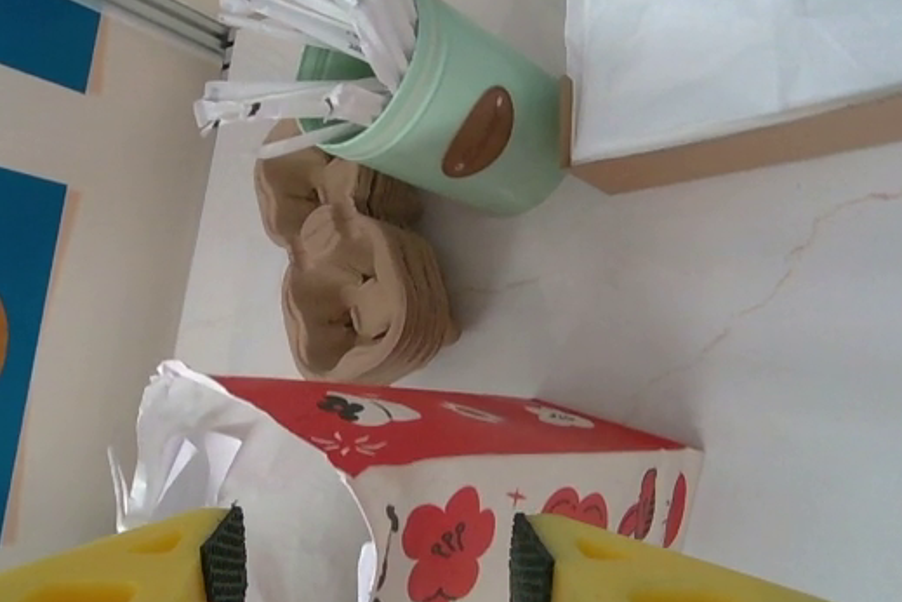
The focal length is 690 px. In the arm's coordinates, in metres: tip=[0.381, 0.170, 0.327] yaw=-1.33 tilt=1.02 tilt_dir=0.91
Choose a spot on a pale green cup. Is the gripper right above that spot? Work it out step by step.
Pale green cup: at (463, 63)
Spot straight below the gripper: (866, 501)
Offset right in the picture ≈ -0.124 m
Offset up in the picture ≈ 0.224 m
Picture right, in the arm's axes = (cos(yaw), sin(yaw)) = (cos(-1.33), sin(-1.33)) = (0.238, -0.971)
Picture up, in the arm's axes = (-sin(yaw), cos(yaw)) = (0.971, 0.238)
Move = offset right × picture right + offset up × picture up = -0.124 × (0.238, -0.971) + 0.224 × (0.971, 0.238) = (0.188, 0.174) m
Goal = tip + move = (0.381, 0.170) + (0.188, 0.174) = (0.569, 0.344) m
Length of the move = √(0.188² + 0.174²) = 0.256 m
Lined up (within 0.02 m)? 0.256 ≥ 0.02, so no
